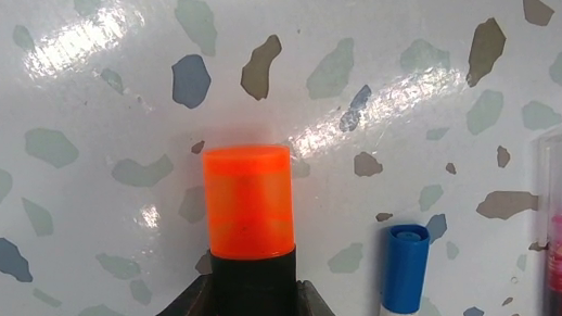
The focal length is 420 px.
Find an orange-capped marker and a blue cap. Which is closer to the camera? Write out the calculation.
Orange-capped marker: pixel (246, 177), depth: about 11.9 cm
Blue cap: pixel (408, 240), depth: about 15.0 cm
Comparison: 11.9 < 15.0
Answer: orange-capped marker
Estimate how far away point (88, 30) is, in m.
0.12
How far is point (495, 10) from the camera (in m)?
0.13
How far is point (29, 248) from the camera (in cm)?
14.5
